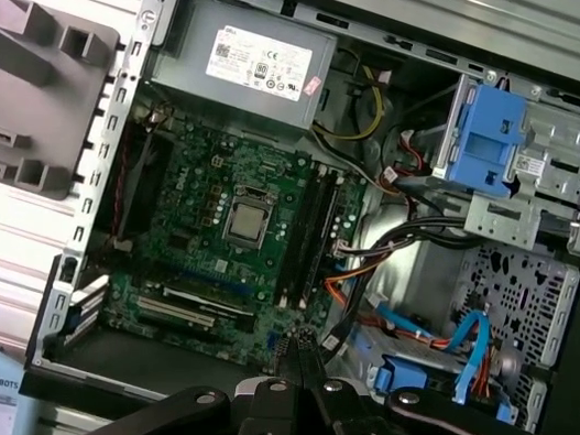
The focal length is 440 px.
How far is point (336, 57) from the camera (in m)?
0.450
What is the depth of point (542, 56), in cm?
52.2
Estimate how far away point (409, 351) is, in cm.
38.0
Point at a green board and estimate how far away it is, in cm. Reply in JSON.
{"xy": [204, 252], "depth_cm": 48.4}
